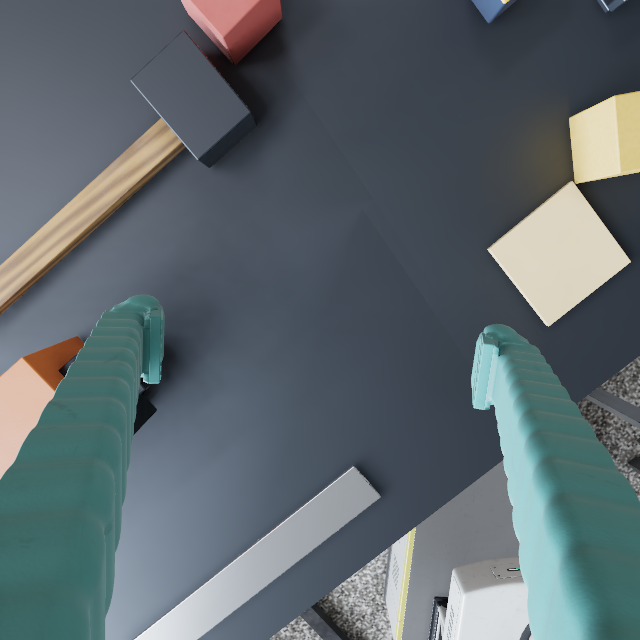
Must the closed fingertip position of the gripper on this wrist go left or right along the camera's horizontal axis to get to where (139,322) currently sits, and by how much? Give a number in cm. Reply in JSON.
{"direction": "left", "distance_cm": 9.9}

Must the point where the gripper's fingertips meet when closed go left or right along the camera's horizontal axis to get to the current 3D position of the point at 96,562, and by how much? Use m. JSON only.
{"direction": "left", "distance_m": 0.037}

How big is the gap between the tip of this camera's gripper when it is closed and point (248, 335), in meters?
0.34

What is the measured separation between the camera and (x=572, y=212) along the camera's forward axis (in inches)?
23.55

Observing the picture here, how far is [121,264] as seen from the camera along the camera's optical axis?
608 mm

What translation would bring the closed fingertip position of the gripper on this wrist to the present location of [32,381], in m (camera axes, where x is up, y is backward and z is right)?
(-0.049, -0.205, -0.305)

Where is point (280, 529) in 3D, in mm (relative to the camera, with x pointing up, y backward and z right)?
(-290, -662, -55)

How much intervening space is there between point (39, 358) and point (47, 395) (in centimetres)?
4.4

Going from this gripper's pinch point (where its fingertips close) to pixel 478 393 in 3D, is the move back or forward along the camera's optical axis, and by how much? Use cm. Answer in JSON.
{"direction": "back", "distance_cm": 3.7}

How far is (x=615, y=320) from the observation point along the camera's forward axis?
24.75 inches

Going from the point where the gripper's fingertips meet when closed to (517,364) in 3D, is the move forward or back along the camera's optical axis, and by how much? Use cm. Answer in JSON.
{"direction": "back", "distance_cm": 7.3}

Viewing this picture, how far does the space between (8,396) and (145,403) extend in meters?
0.15

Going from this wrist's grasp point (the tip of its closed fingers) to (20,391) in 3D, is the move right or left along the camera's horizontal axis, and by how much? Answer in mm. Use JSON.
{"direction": "left", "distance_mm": 318}

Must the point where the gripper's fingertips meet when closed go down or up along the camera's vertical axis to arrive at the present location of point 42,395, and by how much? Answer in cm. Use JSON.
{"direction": "down", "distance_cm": 6.4}

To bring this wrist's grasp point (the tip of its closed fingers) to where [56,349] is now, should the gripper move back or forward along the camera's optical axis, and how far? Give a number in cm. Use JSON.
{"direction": "forward", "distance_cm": 25.9}

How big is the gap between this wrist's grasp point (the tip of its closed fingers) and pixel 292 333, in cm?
32.5

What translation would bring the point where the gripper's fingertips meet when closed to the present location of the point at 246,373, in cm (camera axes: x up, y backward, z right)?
(-5.4, -33.0, -9.7)

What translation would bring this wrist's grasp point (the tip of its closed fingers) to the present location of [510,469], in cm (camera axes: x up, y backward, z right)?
(-3.5, 13.7, 6.6)

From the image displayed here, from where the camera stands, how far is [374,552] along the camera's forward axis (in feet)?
2.22
